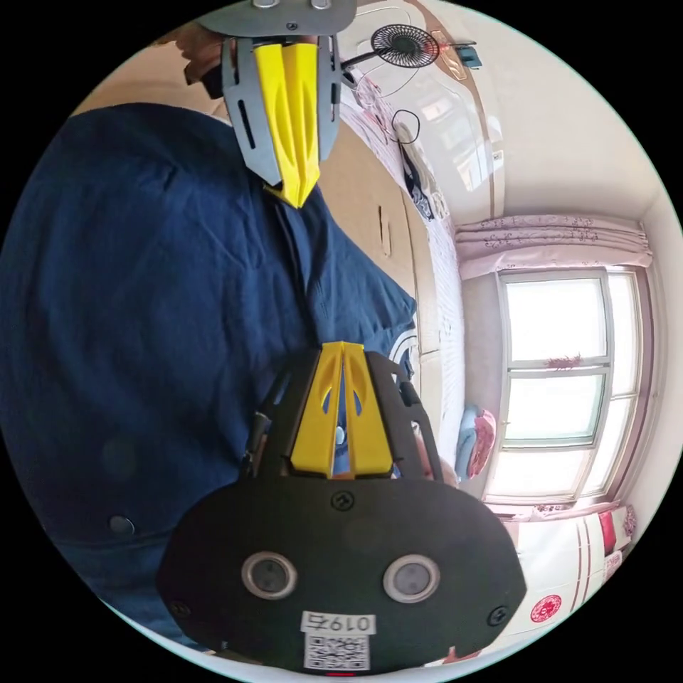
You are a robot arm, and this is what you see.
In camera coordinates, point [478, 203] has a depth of 1.93m.
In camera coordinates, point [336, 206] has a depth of 0.37m.
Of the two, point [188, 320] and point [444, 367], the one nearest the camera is point [188, 320].
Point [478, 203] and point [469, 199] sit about 0.18m from each other.
